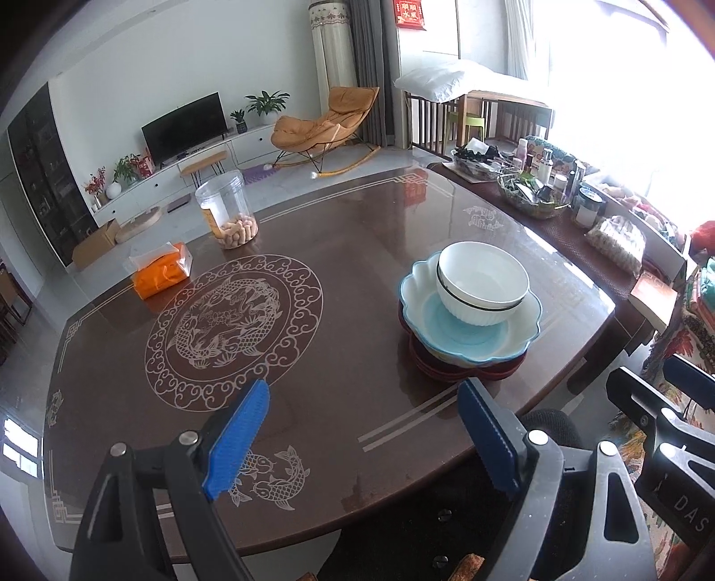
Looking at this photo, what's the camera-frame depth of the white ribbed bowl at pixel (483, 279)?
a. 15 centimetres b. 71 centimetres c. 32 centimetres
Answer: c
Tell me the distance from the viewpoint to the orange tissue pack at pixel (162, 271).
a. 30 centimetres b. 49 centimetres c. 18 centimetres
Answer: b
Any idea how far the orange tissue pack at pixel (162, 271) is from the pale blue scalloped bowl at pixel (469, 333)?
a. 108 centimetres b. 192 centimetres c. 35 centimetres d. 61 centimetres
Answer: d
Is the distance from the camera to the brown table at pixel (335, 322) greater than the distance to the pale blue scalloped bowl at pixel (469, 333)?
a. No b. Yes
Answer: b
